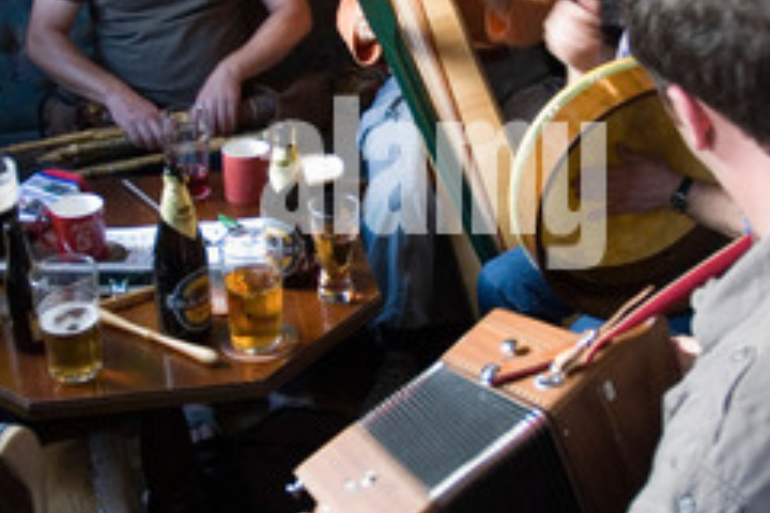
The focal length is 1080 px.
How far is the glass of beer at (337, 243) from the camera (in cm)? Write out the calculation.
Edges: (333, 186), (337, 302)
Actual span ≈ 20.0 cm
Span in pixels = √((337 − 333)² + (302 − 186)²) = 116 px
Distance = focal length × actual span / span in pixels = 1080 × 20.0 / 116 = 186.2 cm
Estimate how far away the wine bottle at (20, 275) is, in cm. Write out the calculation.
Edges: (11, 215), (27, 354)
Actual span ≈ 22.0 cm
Span in pixels = √((27 − 11)² + (354 − 215)²) = 140 px
Distance = focal length × actual span / span in pixels = 1080 × 22.0 / 140 = 169.7 cm
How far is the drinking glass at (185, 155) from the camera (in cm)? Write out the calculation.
Edges: (191, 113), (191, 195)
Actual span ≈ 16.3 cm
Span in pixels = 195 − 113 = 82 px
Distance = focal length × actual span / span in pixels = 1080 × 16.3 / 82 = 214.7 cm
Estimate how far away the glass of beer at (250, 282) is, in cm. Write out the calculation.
Edges: (252, 224), (260, 357)
Actual span ≈ 20.9 cm
Span in pixels = √((260 − 252)² + (357 − 224)²) = 133 px
Distance = focal length × actual span / span in pixels = 1080 × 20.9 / 133 = 169.7 cm
